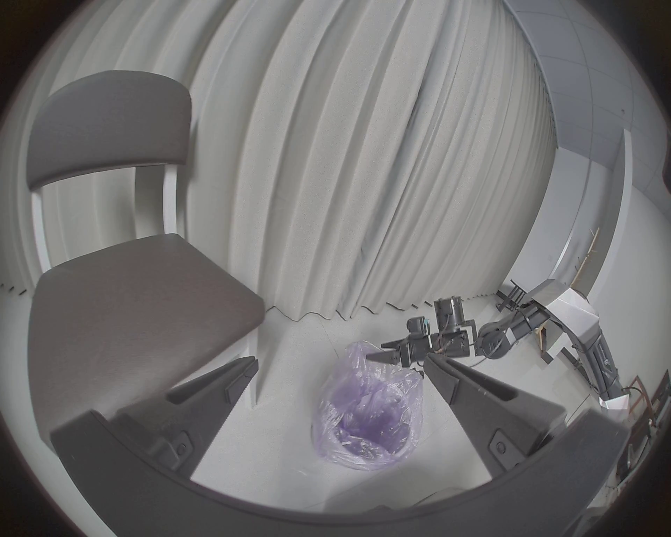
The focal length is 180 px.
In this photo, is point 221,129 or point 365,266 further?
point 365,266

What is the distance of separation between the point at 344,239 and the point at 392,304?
729 mm

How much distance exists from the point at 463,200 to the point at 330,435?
117.4 centimetres

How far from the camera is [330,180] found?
54.8cm

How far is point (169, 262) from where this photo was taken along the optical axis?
10.21 inches

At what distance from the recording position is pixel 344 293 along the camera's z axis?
90.0cm

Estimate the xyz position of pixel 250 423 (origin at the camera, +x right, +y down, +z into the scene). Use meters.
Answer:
(-0.255, 0.456, 0.398)

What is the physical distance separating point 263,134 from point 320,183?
23.8 centimetres

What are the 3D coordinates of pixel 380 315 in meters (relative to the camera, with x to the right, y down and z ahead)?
(0.278, 0.285, 1.093)

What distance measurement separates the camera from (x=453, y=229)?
991mm

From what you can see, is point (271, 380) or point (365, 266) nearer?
point (271, 380)

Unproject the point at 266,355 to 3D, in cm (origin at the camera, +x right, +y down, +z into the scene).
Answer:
(-27.0, 33.2, 62.8)

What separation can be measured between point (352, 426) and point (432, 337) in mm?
371

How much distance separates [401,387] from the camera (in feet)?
1.373

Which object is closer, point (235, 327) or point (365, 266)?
point (235, 327)

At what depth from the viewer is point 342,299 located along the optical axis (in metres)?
0.918

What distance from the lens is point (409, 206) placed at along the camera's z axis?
2.651 feet

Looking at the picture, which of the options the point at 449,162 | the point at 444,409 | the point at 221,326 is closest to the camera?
the point at 221,326

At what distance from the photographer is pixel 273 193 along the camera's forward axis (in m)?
0.501

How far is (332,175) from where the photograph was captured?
0.540 metres

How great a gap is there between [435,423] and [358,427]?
1.277 feet

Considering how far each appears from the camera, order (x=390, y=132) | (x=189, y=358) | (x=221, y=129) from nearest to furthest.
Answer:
(x=189, y=358) < (x=221, y=129) < (x=390, y=132)

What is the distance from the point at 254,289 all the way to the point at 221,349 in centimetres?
48.5
